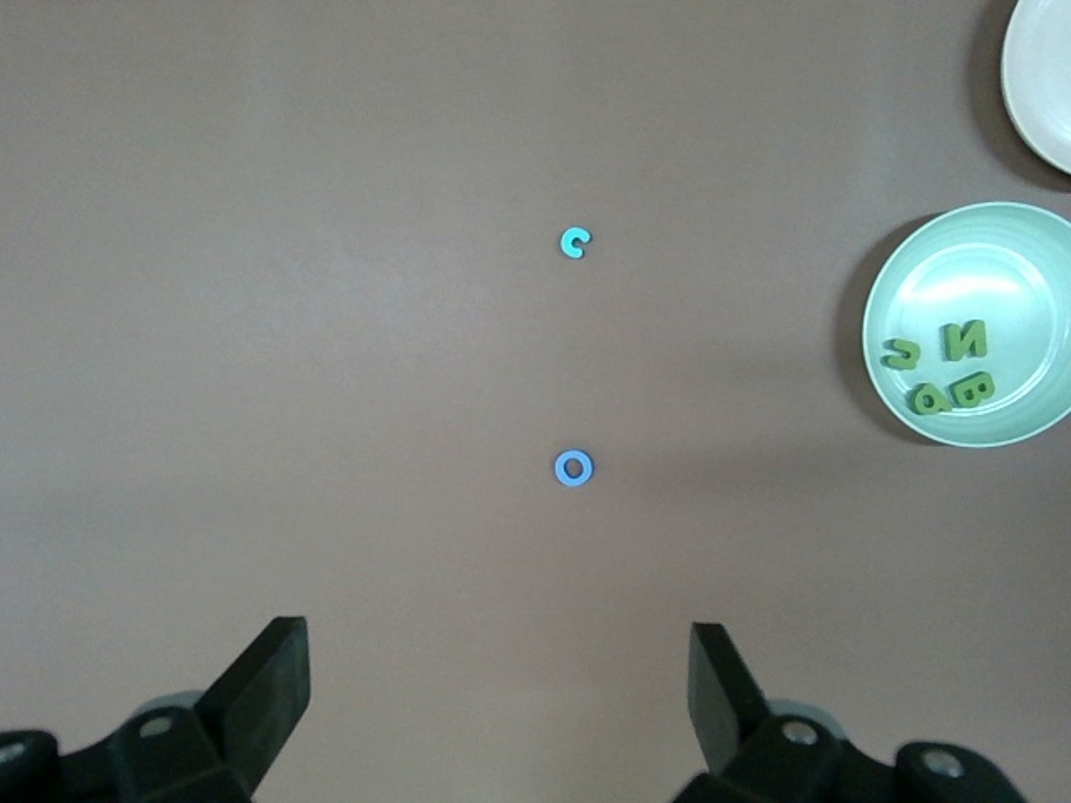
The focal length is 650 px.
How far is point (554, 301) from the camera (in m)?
0.56
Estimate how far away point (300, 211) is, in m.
0.57
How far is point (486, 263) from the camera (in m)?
0.56
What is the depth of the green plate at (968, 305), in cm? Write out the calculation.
Actual span: about 19.4 cm
Edges: (966, 208), (966, 445)
Span in pixels = 445 - 208 = 237 px
Depth = focal length * actual span / span in pixels = 650 * 19.4 / 237 = 53.2 cm
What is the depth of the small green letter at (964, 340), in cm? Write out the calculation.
Actual span: about 3.3 cm
Edges: (944, 344), (985, 337)
Span in pixels = sqrt((985 - 944)^2 + (344 - 337)^2) = 42 px
Depth = focal length * actual span / span in pixels = 650 * 3.3 / 42 = 51.1 cm
